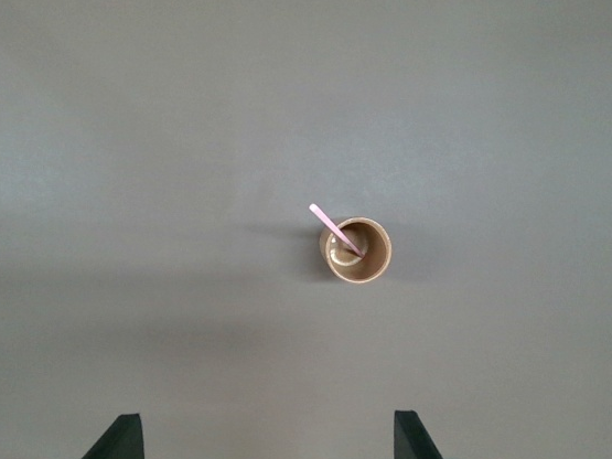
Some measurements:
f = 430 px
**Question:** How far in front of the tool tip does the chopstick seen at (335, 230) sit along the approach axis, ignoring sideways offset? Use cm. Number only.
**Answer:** 37.5

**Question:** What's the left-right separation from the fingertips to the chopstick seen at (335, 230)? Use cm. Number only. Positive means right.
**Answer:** 6.2

